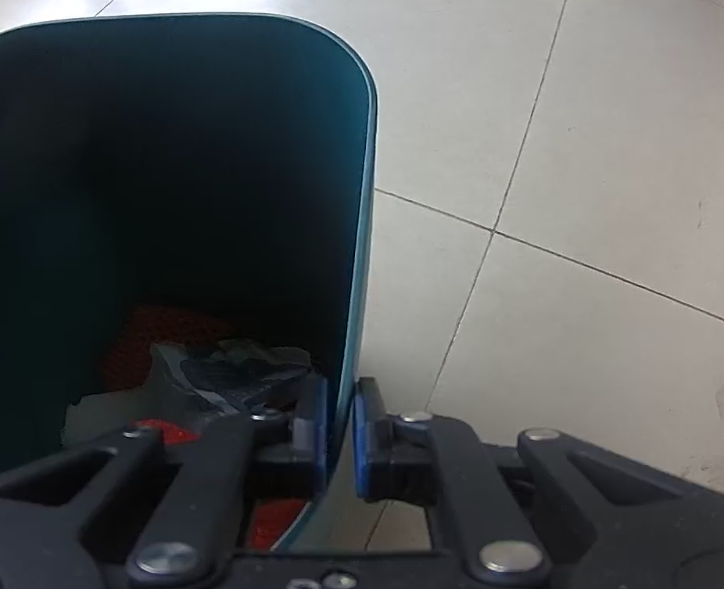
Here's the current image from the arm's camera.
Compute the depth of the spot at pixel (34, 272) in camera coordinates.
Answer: approximately 31 cm
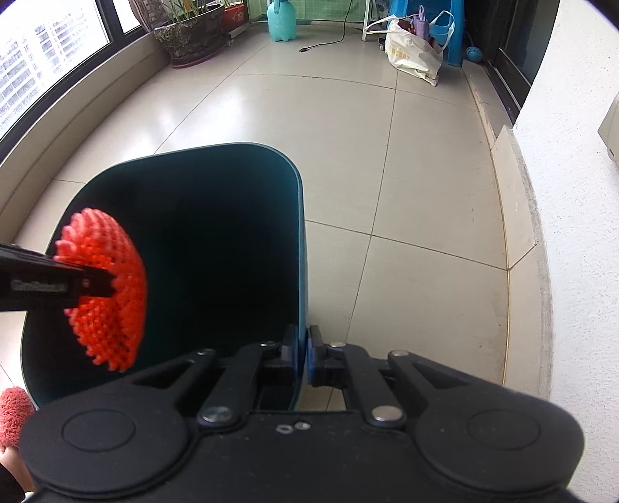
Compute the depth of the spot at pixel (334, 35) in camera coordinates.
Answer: approximately 104 cm
